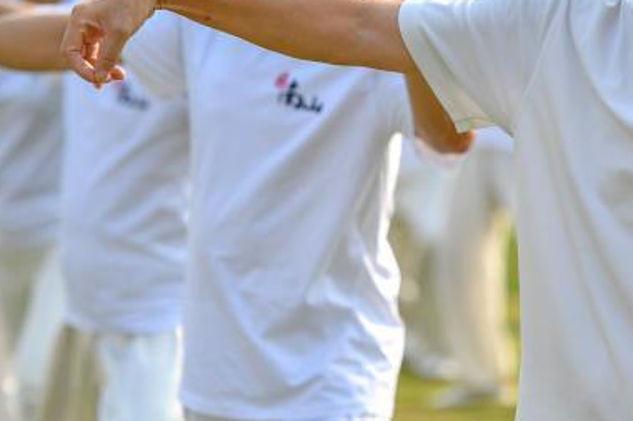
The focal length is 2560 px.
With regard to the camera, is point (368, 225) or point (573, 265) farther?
point (368, 225)

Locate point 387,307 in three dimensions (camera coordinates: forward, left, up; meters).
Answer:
(5.82, -0.16, -0.22)

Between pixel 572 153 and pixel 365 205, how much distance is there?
1.61 meters

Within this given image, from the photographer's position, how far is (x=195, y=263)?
579cm

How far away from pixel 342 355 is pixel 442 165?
487 mm

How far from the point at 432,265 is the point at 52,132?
16.3 ft

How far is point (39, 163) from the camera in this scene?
343 inches

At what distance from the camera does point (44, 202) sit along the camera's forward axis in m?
8.64

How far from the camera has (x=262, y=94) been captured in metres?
5.69

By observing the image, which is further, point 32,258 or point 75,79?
point 32,258

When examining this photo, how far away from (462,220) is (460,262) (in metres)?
0.20

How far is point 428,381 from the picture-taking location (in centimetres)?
1294

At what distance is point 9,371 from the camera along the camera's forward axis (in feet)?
31.8

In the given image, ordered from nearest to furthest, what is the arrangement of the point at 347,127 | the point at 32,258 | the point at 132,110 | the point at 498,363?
1. the point at 347,127
2. the point at 132,110
3. the point at 32,258
4. the point at 498,363

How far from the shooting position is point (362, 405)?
5733mm

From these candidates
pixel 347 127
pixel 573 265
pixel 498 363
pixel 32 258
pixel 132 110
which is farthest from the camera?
pixel 498 363

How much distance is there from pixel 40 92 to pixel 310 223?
2.99 metres

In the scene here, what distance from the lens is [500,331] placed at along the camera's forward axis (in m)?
12.2

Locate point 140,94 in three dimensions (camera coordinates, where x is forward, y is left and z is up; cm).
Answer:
(677, 47, 31)

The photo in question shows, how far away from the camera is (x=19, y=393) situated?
27.2ft

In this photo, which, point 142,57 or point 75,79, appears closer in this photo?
point 142,57

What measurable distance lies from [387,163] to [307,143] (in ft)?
0.72

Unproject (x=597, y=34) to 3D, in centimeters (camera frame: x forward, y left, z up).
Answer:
(415, -46, 29)
